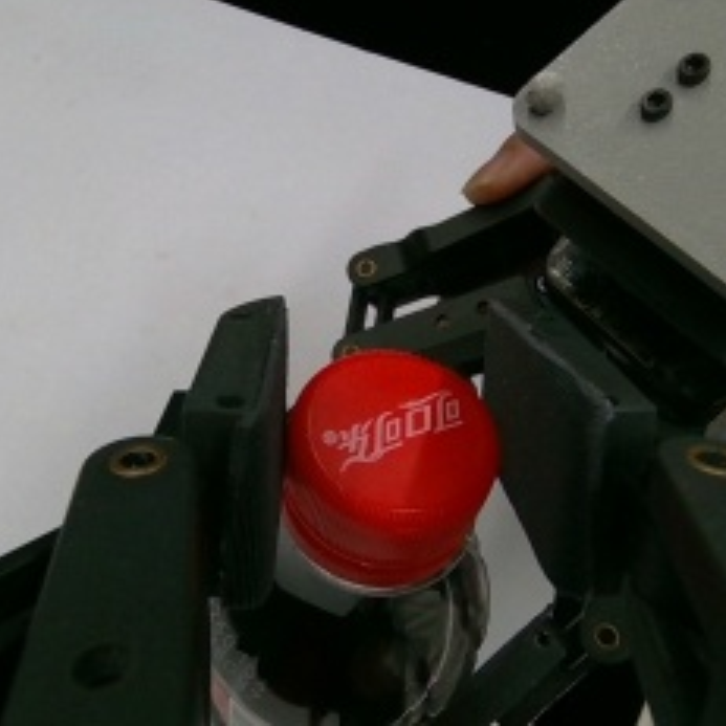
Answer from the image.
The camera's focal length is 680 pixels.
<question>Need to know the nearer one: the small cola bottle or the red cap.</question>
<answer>the red cap</answer>
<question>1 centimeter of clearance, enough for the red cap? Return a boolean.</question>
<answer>false</answer>
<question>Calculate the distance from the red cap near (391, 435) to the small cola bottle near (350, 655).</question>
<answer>5.5 centimeters</answer>
